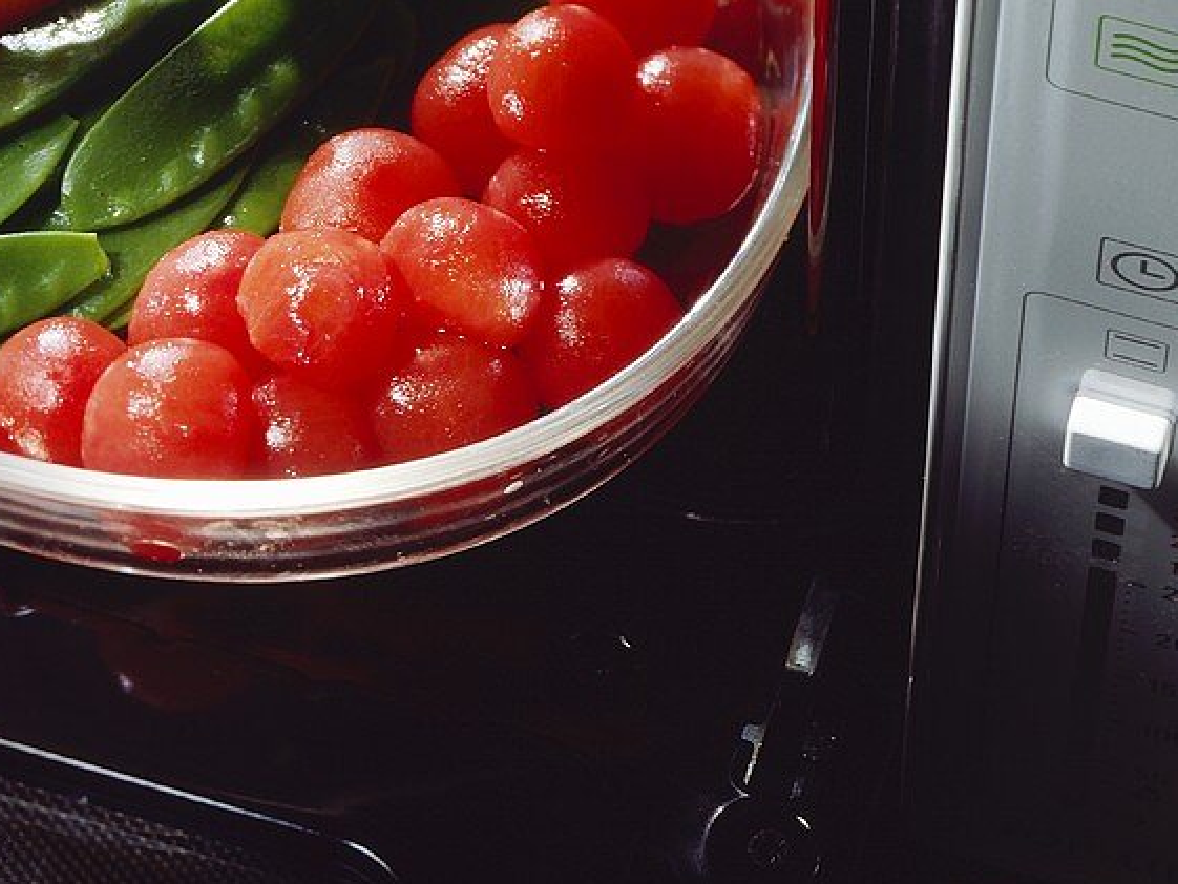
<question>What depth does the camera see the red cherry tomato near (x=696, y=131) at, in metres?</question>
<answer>Roughly 0.518 metres from the viewpoint.</answer>
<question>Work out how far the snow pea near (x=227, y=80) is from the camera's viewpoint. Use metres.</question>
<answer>Roughly 0.523 metres from the viewpoint.</answer>
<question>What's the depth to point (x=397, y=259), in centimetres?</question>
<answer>Looks like 49.3 centimetres.</answer>
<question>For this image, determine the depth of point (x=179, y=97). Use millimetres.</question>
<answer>522 millimetres.</answer>
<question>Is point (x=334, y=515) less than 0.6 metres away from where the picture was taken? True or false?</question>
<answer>true</answer>
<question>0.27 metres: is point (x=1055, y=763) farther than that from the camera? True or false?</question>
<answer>true</answer>
